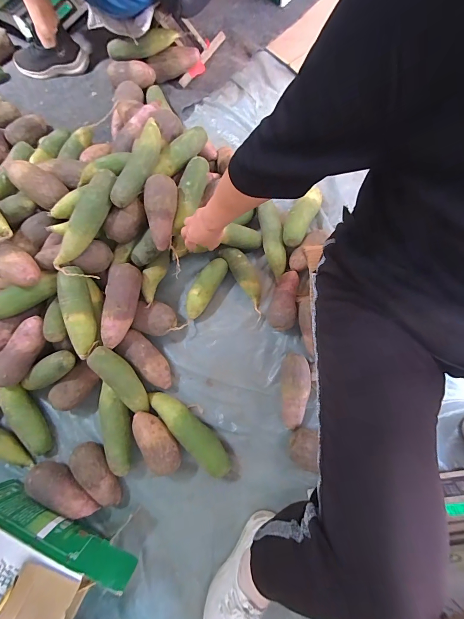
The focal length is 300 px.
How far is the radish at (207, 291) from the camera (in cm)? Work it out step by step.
Edge pixels: (223, 258), (187, 318)
True size ≈ 16.6 cm
Size in the image = √((223 - 187)² + (318 - 258)²) = 70 px
Distance from the camera = focal length × true size / size in the image = 300 × 16.6 / 70 = 71.1 cm
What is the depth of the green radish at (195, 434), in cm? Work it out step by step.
Edge pixels: (155, 392), (228, 473)
True size ≈ 22.8 cm
Size in the image = √((228 - 155)² + (473 - 392)²) = 109 px
Distance from the camera = focal length × true size / size in the image = 300 × 22.8 / 109 = 62.8 cm
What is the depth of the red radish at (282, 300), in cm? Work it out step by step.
Edge pixels: (286, 271), (282, 331)
True size ≈ 13.9 cm
Size in the image = √((286 - 282)² + (331 - 271)²) = 60 px
Distance from the camera = focal length × true size / size in the image = 300 × 13.9 / 60 = 69.5 cm
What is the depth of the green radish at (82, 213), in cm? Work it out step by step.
Edge pixels: (107, 169), (66, 265)
True size ≈ 20.5 cm
Size in the image = √((107 - 66)² + (265 - 169)²) = 104 px
Distance from the camera = focal length × true size / size in the image = 300 × 20.5 / 104 = 59.1 cm
